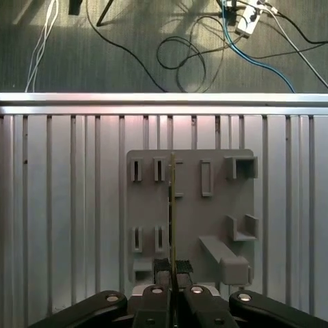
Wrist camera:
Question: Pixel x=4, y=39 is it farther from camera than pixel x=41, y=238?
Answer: yes

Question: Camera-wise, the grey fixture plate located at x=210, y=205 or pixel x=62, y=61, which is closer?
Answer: the grey fixture plate located at x=210, y=205

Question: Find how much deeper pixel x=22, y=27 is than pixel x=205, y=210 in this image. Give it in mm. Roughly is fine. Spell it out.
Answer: eight hundred twenty-eight millimetres

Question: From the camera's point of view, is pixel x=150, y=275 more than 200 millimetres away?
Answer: yes

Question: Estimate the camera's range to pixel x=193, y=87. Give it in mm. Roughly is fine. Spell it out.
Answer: one thousand three hundred seven millimetres

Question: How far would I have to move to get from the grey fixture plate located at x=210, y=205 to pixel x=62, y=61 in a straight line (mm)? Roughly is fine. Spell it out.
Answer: one thousand one hundred forty-three millimetres

